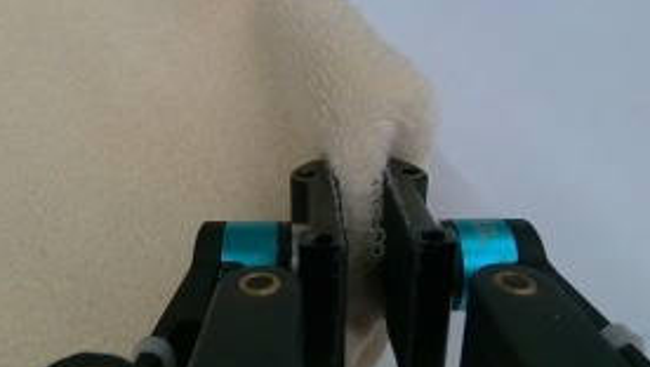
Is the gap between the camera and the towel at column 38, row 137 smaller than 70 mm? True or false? false
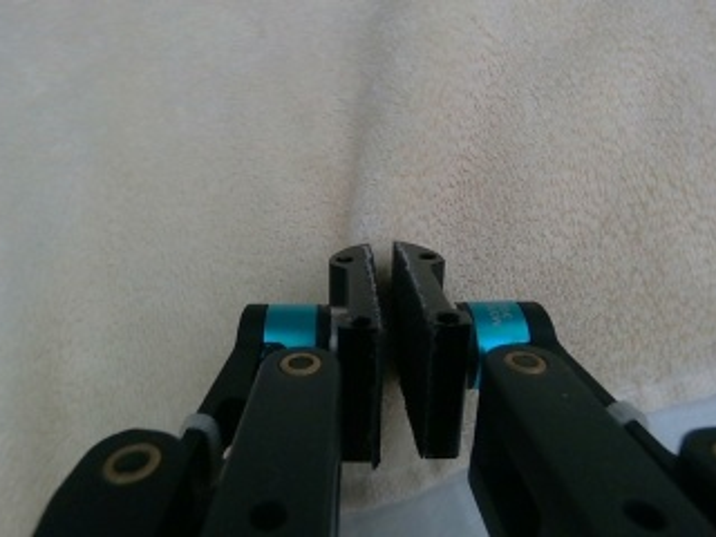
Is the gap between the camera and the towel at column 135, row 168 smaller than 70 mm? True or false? false
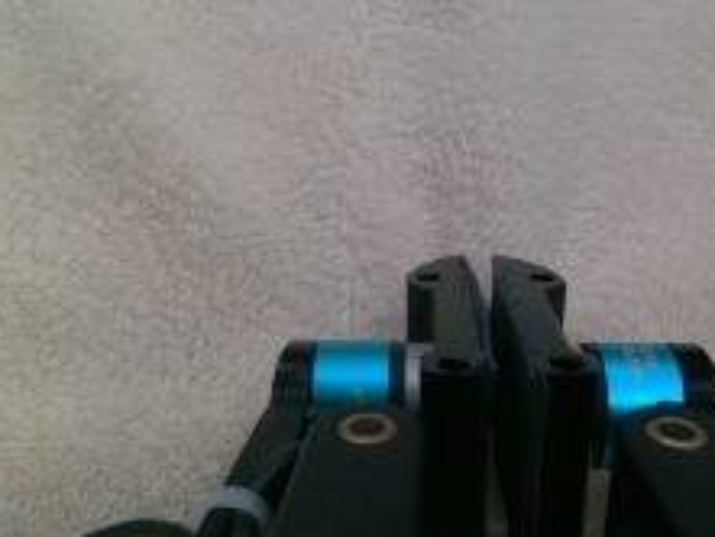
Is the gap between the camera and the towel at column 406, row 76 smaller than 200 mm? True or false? true
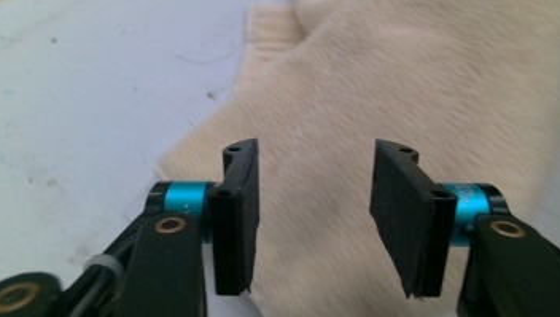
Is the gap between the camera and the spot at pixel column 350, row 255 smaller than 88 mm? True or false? false
